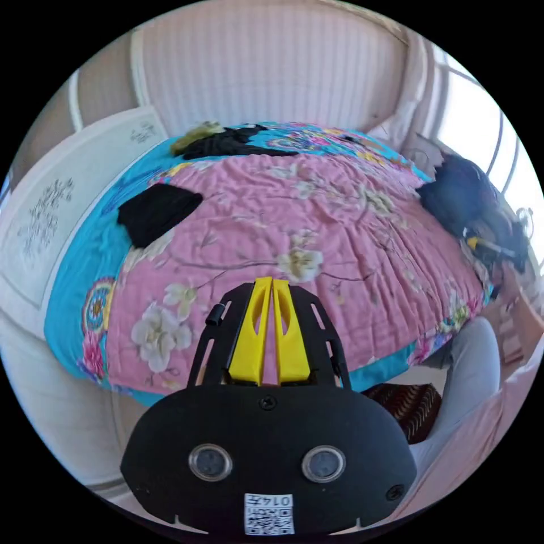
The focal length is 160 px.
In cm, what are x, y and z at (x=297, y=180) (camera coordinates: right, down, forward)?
(7.6, -31.8, 46.9)

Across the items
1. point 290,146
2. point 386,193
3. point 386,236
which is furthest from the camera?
point 290,146

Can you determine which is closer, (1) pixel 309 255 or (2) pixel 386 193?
(1) pixel 309 255

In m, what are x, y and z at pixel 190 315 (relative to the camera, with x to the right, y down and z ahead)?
(-0.141, 0.065, 0.241)

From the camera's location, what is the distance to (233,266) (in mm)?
290

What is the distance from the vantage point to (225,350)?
0.222 ft

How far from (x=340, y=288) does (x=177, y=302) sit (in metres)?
0.294

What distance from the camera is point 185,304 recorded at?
9.75 inches

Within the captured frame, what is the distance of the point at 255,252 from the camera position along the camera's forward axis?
30.6cm

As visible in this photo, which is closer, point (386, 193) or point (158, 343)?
point (158, 343)

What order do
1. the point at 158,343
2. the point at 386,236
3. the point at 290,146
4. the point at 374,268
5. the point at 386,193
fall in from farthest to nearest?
the point at 290,146 → the point at 386,193 → the point at 386,236 → the point at 374,268 → the point at 158,343

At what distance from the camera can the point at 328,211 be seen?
15.55 inches

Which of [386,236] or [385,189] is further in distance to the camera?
[385,189]

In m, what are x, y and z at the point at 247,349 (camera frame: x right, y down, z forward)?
(-0.013, 0.034, 0.070)

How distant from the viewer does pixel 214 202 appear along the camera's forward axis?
393mm

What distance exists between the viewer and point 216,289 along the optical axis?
268mm

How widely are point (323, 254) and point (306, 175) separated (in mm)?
354

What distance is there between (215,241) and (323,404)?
33.1cm

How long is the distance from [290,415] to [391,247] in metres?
0.433

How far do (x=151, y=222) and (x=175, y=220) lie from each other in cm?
8.0

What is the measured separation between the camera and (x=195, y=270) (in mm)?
281

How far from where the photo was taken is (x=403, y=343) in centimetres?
23.3

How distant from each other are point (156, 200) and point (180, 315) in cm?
43.0
